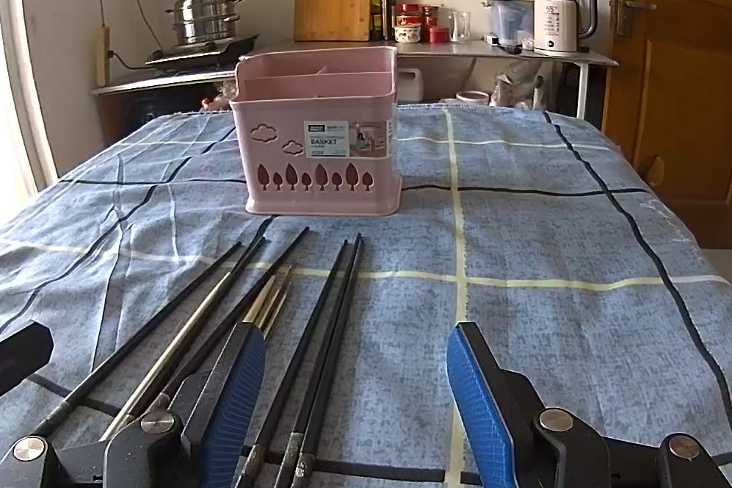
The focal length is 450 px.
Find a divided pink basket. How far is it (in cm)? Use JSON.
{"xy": [312, 113], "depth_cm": 37.9}
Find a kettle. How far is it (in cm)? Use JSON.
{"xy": [557, 7], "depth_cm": 114.5}
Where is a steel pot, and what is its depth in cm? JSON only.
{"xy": [206, 17], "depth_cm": 148.3}
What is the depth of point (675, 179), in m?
1.395
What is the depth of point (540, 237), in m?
0.349
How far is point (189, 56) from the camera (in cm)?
141.4
